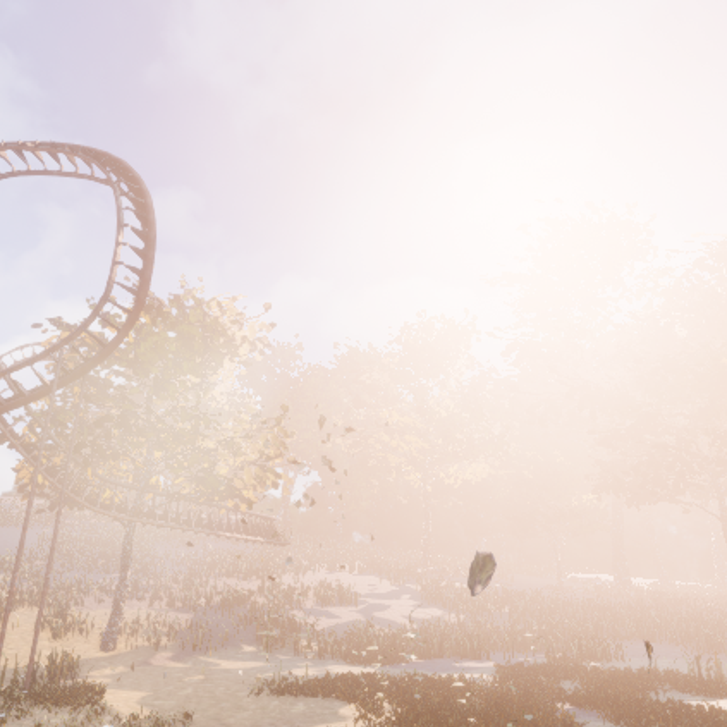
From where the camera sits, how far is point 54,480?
2747cm

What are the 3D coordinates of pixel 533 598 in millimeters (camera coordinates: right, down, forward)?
(12459, 17662, 43871)

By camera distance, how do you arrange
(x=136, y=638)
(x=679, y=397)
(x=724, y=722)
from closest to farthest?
(x=724, y=722), (x=136, y=638), (x=679, y=397)

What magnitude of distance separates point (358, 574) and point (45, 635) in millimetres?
30818

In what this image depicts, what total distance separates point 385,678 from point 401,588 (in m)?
27.1

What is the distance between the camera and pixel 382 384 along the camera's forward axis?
6331 cm

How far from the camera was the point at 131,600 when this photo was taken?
123 ft

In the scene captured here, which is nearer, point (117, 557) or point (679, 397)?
point (679, 397)

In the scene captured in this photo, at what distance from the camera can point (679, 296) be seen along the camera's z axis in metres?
54.4

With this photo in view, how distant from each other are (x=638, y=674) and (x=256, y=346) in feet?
84.7

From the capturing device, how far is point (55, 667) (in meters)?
23.2

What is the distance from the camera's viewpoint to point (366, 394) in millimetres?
64202

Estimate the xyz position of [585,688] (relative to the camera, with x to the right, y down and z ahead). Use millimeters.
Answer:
(7669, 11465, 20970)

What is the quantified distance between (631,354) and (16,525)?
6713 cm

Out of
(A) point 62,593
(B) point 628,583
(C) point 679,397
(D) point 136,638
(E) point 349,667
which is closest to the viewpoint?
(E) point 349,667

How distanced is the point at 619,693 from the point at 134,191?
26725mm

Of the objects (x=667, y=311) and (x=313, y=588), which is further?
(x=667, y=311)

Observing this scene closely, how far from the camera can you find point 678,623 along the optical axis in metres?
39.9

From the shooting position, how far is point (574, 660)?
2945 centimetres

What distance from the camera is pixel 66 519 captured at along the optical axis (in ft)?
226

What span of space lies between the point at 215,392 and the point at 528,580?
45198mm

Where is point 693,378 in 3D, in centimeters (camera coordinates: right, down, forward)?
(2728, 119, 4931)
